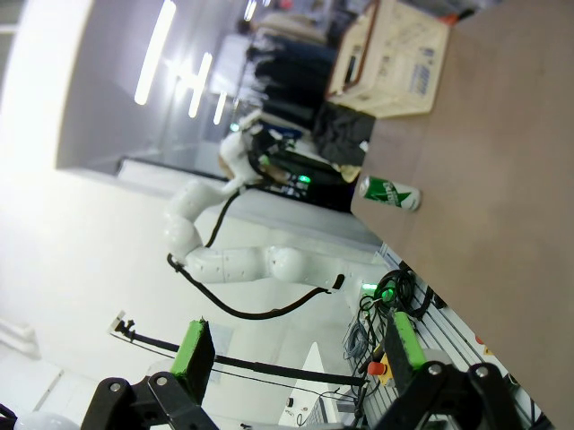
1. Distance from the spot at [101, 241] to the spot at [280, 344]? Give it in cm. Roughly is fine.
I'd say 115 cm.
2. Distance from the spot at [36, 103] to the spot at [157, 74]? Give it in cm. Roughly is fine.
I'd say 104 cm.
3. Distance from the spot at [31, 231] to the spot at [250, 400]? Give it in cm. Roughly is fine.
I'd say 178 cm.
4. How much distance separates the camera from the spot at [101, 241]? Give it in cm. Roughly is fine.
Estimated at 160 cm.
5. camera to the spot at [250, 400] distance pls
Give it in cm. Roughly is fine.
Its depth is about 196 cm.
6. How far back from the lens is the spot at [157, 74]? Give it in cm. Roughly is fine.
It's about 223 cm away.
